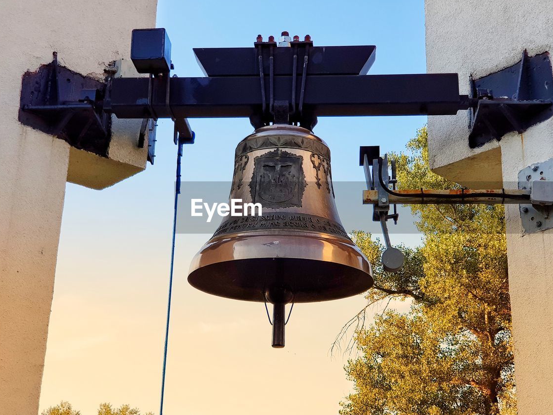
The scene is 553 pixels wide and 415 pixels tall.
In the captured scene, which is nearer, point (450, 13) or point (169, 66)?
point (169, 66)

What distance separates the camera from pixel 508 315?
28.8 feet

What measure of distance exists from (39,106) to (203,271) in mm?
1265

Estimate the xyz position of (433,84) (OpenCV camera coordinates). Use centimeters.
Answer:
(73, -57, 323)

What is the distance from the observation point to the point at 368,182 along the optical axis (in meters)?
3.07

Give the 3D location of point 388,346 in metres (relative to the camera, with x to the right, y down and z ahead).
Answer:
(1.43, 1.77, 8.82)

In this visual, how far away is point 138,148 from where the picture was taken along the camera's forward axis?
3.93 meters

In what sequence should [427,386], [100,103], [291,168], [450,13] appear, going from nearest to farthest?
[291,168] → [100,103] → [450,13] → [427,386]

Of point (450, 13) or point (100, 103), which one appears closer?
point (100, 103)

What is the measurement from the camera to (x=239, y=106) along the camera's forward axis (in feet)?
10.4

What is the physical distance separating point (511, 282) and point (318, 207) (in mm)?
1172

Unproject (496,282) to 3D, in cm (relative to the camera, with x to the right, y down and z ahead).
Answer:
(273, 94, 863)

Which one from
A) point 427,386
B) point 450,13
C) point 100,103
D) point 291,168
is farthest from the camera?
point 427,386

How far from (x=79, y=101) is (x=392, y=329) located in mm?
6395

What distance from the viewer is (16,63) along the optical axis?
11.3ft

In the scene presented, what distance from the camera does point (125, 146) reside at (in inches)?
152

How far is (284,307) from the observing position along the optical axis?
9.54 feet

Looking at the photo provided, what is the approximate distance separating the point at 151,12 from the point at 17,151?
1285 millimetres

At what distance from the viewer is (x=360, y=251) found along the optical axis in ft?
9.32

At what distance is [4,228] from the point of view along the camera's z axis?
3195 millimetres

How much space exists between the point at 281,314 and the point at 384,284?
687 centimetres

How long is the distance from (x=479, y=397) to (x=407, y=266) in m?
1.98

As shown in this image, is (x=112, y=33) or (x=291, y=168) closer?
(x=291, y=168)
